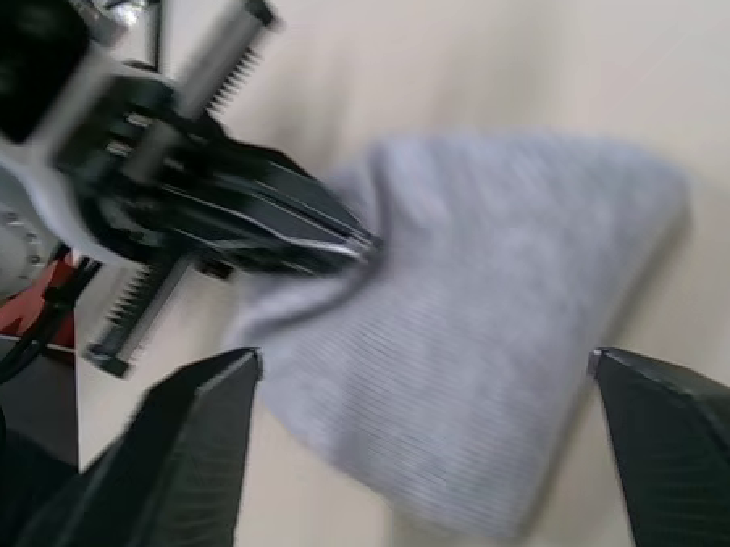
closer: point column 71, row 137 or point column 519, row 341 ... point column 519, row 341
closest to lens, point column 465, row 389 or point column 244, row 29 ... point column 465, row 389
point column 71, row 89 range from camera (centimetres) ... 17
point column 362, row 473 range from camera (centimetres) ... 15
